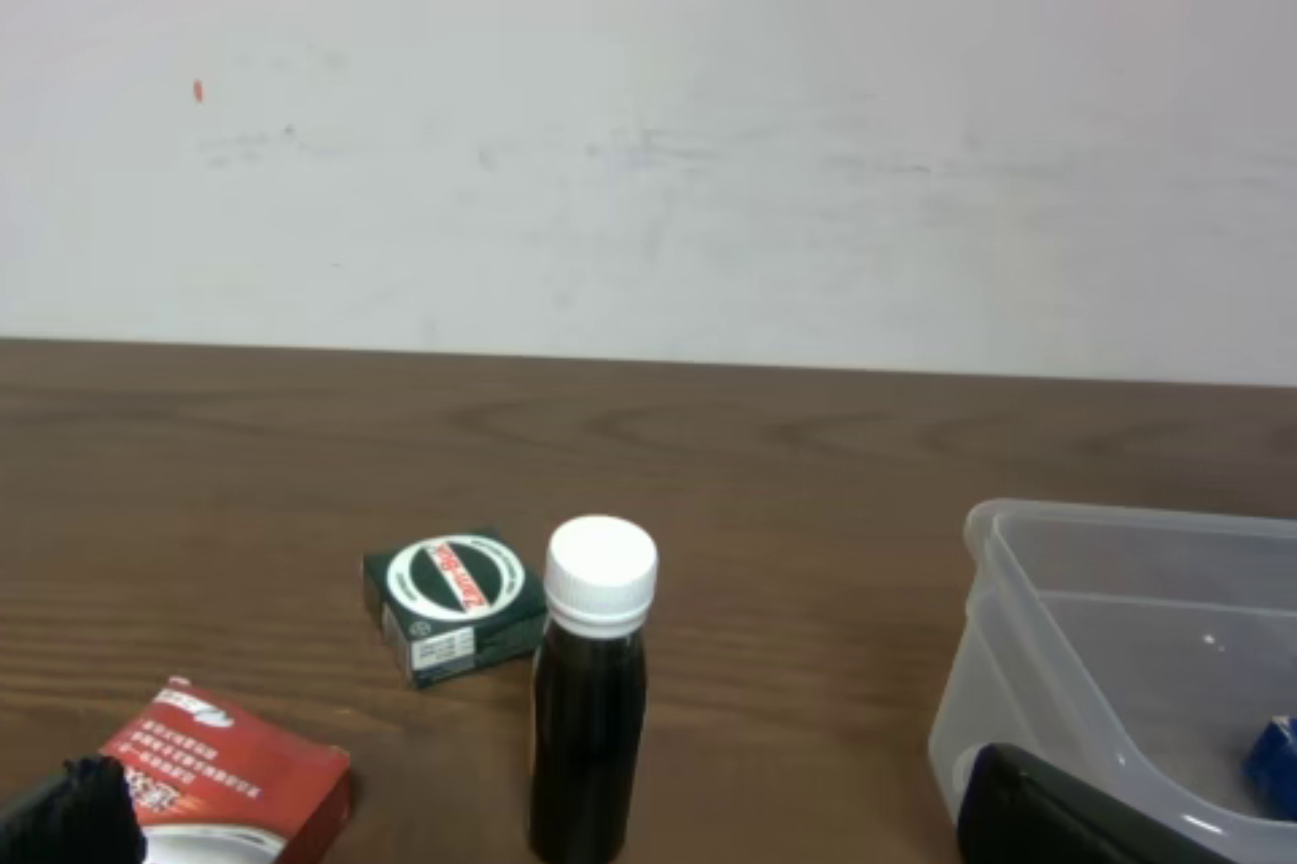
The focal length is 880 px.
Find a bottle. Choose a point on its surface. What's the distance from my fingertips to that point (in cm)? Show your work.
Where the fingertips would meet: pixel (519, 796), depth: about 9.5 cm
Bottle: pixel (604, 561), depth: about 23.0 cm
Forward = object depth - fingertip depth = 23.0 - 9.5 = 13.5 cm
Right of the fingertips: about 2.1 cm
Down from the fingertips: about -1.4 cm
Distance = sqrt(forward^2 + right^2 + down^2) = sqrt(13.5^2 + 2.1^2 + (-1.4)^2) = 13.7 cm
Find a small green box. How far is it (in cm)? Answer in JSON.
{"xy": [453, 590], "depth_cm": 35.1}
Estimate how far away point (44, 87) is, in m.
0.531
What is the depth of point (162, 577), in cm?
39.3
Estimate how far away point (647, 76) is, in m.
0.524
